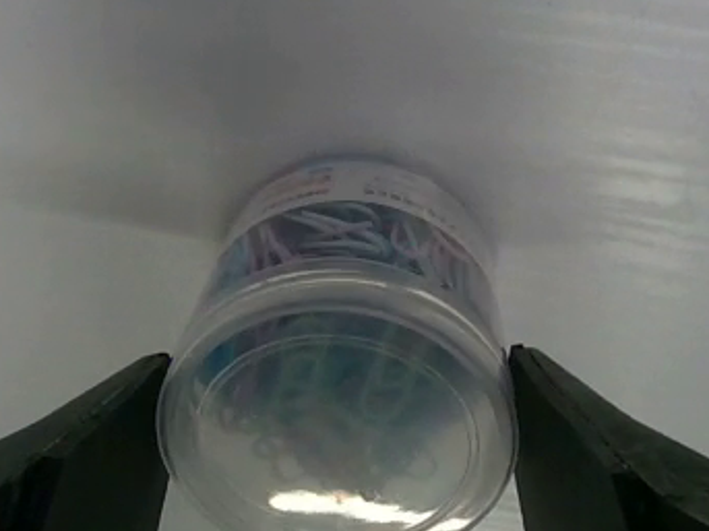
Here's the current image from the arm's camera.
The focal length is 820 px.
(1) I want to know how far the surface at <306, 356> is from the camera. Answer in millimetres.
Solution: Seen from the camera, the surface at <306, 356> lies at a depth of 125 millimetres.
(2) Which lies at the greater depth: the surface at <348, 389> or the surface at <263, 129>?
Solution: Seen from the camera, of the surface at <348, 389> and the surface at <263, 129> the further one is the surface at <263, 129>.
(3) The surface at <306, 356> is how far from the surface at <244, 224>? Answer in millimetres.
Solution: The real-world distance between the surface at <244, 224> and the surface at <306, 356> is approximately 40 millimetres.
